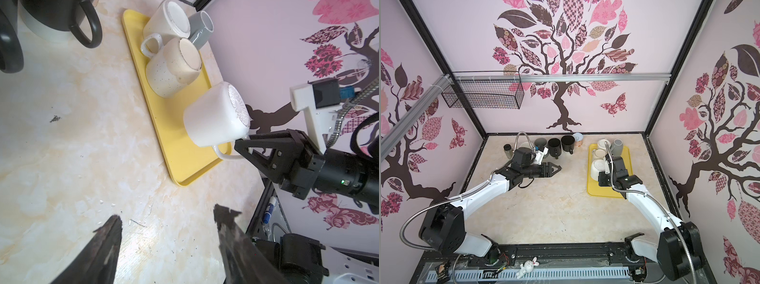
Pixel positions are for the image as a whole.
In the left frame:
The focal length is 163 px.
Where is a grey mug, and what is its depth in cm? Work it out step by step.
Location: (200, 26)
Edge pixels: (189, 17), (208, 38)
Apparent size = √((208 − 189)² + (38 − 17)²) = 28 px
Physical size ≈ 6.7 cm
Depth = focal length × physical size / apparent size = 163 × 6.7 / 28 = 39.0 cm
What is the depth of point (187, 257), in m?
0.311
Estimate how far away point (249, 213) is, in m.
0.499
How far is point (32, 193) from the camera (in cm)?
18.9
